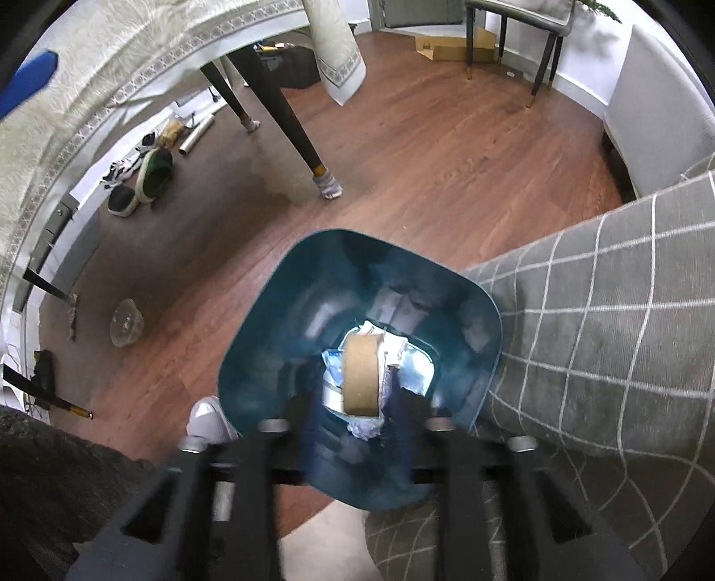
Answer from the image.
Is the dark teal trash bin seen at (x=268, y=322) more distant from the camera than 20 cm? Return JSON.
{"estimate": true}
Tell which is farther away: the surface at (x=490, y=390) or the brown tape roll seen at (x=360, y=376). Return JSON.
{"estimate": "surface at (x=490, y=390)"}
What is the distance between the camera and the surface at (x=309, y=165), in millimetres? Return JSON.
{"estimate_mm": 551}
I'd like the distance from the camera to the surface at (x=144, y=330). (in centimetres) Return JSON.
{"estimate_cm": 60.0}
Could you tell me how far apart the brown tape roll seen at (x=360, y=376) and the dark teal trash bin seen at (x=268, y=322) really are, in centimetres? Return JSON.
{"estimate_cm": 20.5}
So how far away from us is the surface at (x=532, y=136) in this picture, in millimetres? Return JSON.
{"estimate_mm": 663}
